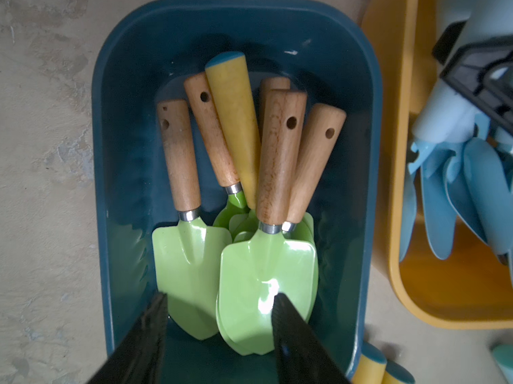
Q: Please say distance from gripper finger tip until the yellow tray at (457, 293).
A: About 0.192 m.
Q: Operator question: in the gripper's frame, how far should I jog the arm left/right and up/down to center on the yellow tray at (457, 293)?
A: Right: 0.175 m, then down: 0.062 m.
